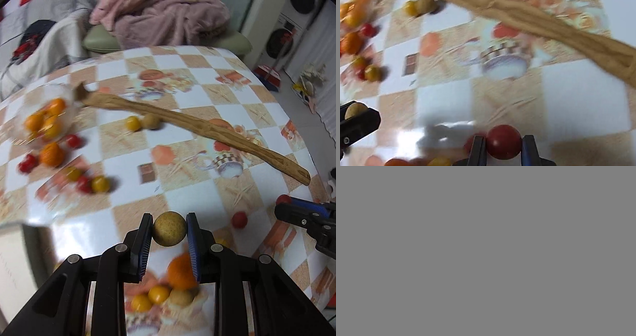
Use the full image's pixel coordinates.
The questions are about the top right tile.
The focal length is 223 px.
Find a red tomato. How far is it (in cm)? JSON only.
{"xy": [503, 141], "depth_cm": 11.5}
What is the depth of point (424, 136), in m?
0.207
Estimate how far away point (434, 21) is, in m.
0.245
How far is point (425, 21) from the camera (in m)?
0.251
